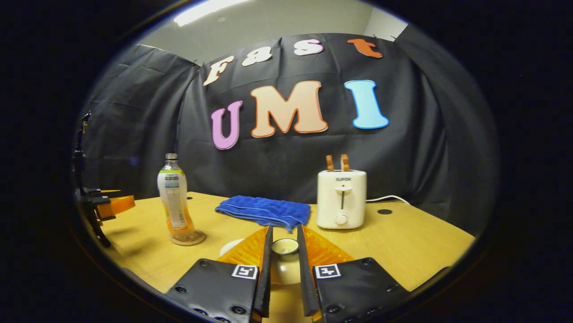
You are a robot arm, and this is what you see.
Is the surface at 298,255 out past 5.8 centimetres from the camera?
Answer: Yes.
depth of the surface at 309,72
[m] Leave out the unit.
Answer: 0.70
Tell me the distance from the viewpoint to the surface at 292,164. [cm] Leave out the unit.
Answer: 75
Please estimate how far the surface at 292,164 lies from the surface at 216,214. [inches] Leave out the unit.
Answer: 18
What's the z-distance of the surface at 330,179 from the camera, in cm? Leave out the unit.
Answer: 37
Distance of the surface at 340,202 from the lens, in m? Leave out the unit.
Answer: 0.35
